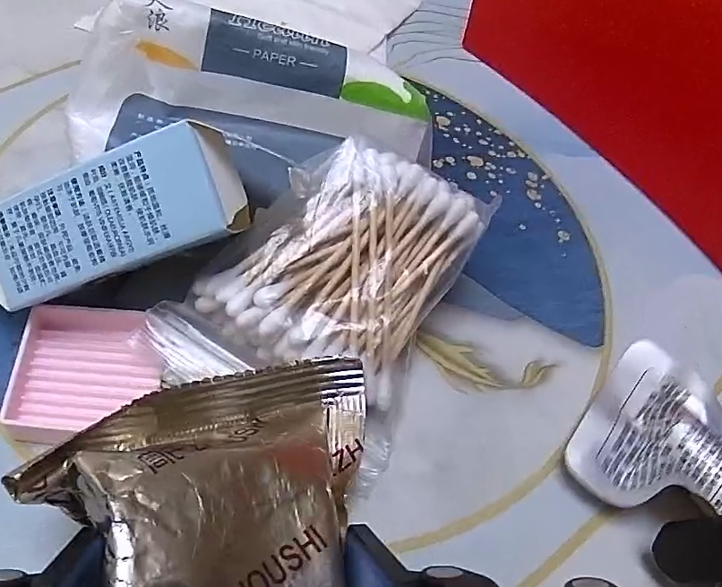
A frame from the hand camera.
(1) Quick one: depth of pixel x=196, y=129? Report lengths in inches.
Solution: Somewhere near 6.6 inches.
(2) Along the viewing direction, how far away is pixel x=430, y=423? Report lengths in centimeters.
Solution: It's 19.9 centimeters away.
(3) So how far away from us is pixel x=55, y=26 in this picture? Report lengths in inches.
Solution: About 12.4 inches.
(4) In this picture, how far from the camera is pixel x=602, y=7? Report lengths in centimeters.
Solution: Approximately 27.7 centimeters.
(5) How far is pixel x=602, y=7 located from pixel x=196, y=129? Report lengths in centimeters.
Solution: About 21.1 centimeters, straight-line.
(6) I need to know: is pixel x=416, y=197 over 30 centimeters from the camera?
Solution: No.
